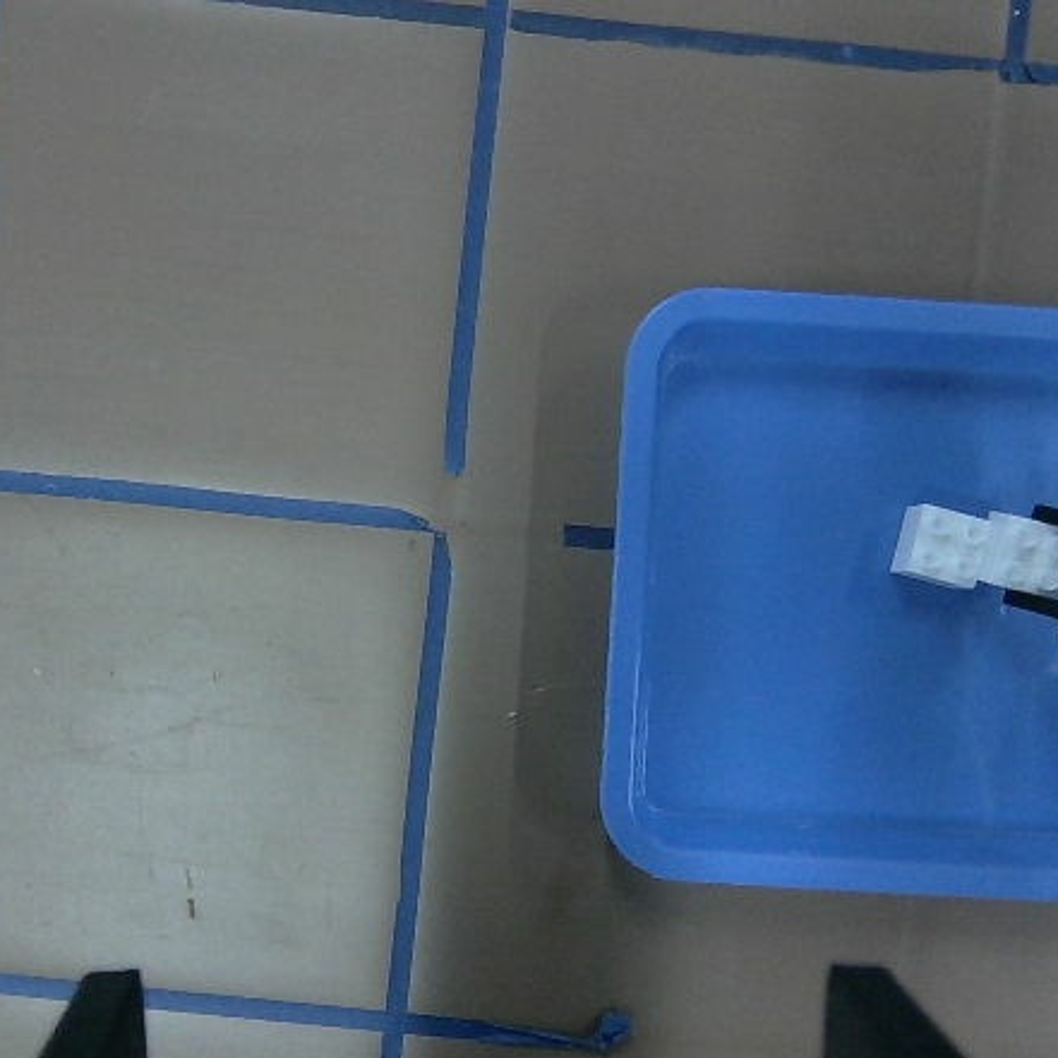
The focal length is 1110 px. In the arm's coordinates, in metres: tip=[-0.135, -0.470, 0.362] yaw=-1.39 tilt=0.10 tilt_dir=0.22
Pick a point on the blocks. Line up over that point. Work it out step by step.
Blocks: at (975, 550)
Where the gripper would land: (434, 694)
Gap right in the picture ≈ 0.246 m
Gap up in the picture ≈ 0.067 m
Picture right, in the arm's axes = (cos(yaw), sin(yaw)) = (cos(-1.39), sin(-1.39)) = (0.180, -0.984)
Picture up, in the arm's axes = (-sin(yaw), cos(yaw)) = (0.984, 0.180)
Move = gap right · picture right + gap up · picture up = 0.246 · (0.180, -0.984) + 0.067 · (0.984, 0.180) = (0.110, -0.230) m
New position = tip + move = (-0.135, -0.470) + (0.110, -0.230) = (-0.025, -0.700) m
Distance to move = √(0.110² + (-0.230)²) = 0.255 m
Lined up already (within 0.02 m)? 0.255 ≥ 0.02, so no
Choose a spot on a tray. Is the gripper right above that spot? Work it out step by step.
Tray: at (663, 816)
Where the gripper would land: (434, 694)
Gap right in the picture ≈ 0.106 m
Gap up in the picture ≈ -0.057 m
Picture right, in the arm's axes = (cos(yaw), sin(yaw)) = (cos(-1.39), sin(-1.39)) = (0.180, -0.984)
Picture up, in the arm's axes = (-sin(yaw), cos(yaw)) = (0.984, 0.180)
Move = gap right · picture right + gap up · picture up = 0.106 · (0.180, -0.984) + (-0.057) · (0.984, 0.180) = (-0.037, -0.115) m
New position = tip + move = (-0.135, -0.470) + (-0.037, -0.115) = (-0.172, -0.585) m
Distance to move = √((-0.037)² + (-0.115)²) = 0.121 m
Lined up (within 0.02 m)? 0.121 ≥ 0.02, so no
